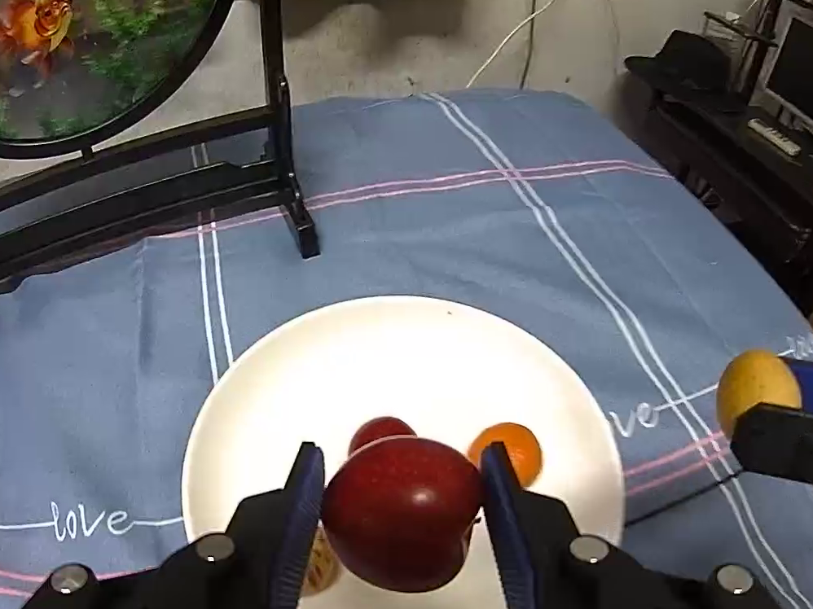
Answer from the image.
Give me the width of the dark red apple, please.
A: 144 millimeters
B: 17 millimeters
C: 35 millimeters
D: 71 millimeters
C
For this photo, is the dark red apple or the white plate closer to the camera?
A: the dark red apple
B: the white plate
A
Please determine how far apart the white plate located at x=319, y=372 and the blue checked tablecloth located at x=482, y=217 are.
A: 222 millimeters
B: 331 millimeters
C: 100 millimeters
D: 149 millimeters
A
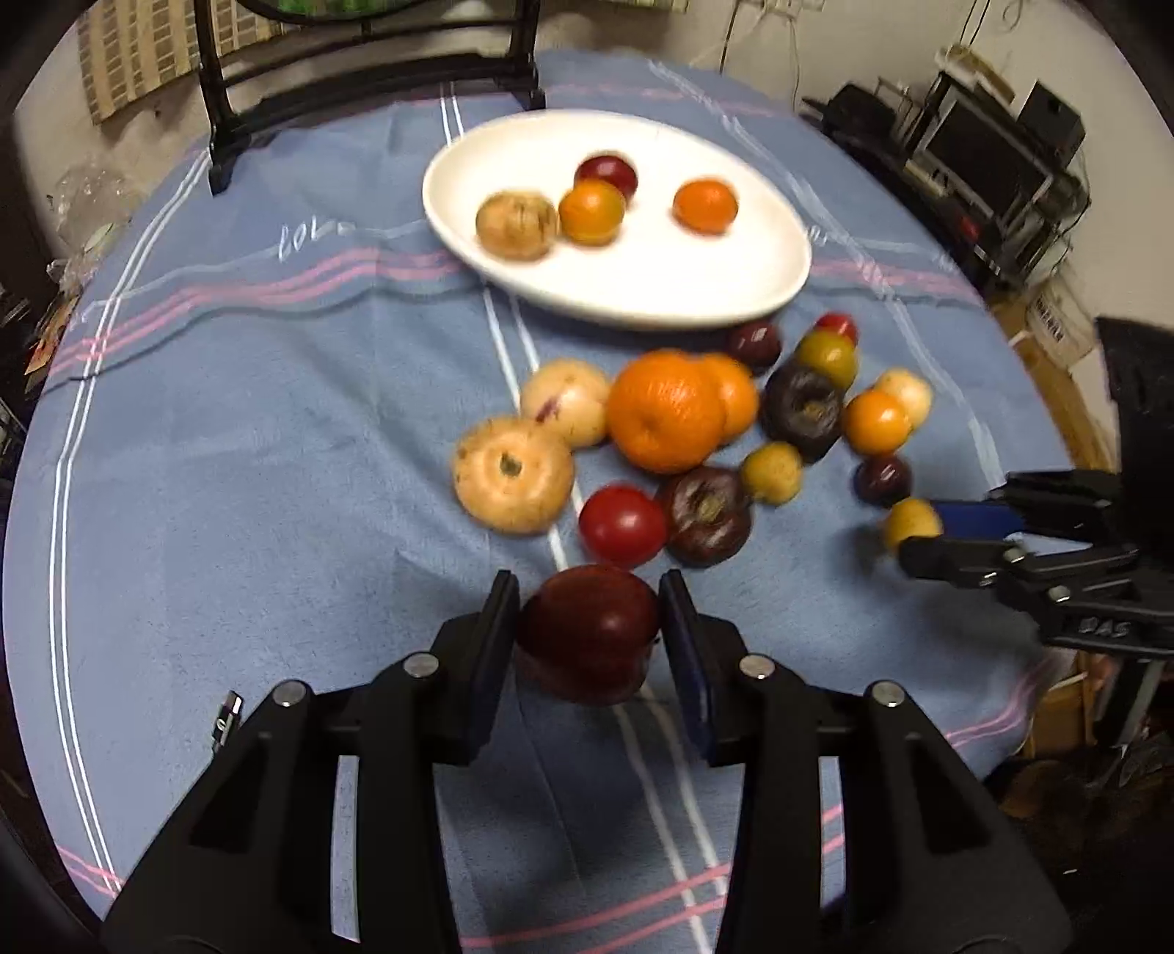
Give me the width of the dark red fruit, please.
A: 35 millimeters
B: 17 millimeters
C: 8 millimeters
A
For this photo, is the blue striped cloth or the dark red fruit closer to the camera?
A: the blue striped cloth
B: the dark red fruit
B
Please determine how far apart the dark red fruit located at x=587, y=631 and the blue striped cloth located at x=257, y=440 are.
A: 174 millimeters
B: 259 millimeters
A
